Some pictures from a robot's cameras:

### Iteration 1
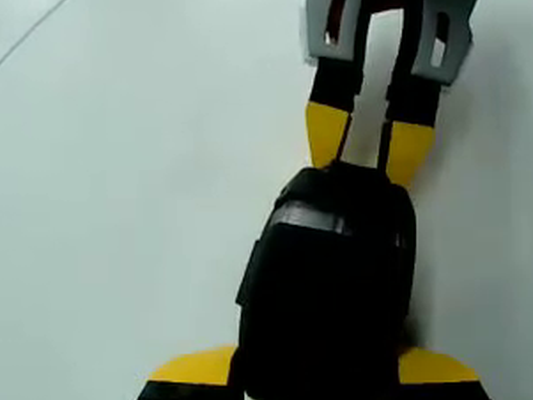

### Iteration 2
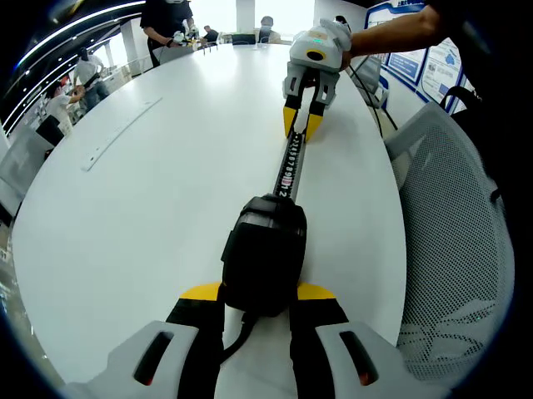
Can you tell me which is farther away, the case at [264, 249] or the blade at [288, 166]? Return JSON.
{"result": "blade"}
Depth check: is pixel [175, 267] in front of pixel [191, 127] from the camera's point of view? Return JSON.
{"result": true}
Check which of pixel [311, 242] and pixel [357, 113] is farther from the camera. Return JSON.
{"result": "pixel [357, 113]"}
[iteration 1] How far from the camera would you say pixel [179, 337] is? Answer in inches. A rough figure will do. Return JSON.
{"result_in": 7}
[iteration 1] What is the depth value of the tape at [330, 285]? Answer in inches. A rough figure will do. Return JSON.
{"result_in": 3}
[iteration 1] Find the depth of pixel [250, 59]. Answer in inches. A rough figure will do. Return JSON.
{"result_in": 11}
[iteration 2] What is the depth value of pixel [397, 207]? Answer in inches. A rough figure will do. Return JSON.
{"result_in": 8}
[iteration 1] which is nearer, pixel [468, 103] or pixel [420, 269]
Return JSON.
{"result": "pixel [420, 269]"}
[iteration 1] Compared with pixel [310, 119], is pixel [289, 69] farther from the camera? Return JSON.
{"result": true}
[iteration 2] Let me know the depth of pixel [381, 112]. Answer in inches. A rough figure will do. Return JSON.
{"result_in": 82}
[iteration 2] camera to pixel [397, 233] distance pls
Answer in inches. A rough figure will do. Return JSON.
{"result_in": 8}
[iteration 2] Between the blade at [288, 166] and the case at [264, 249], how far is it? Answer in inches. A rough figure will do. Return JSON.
{"result_in": 7}
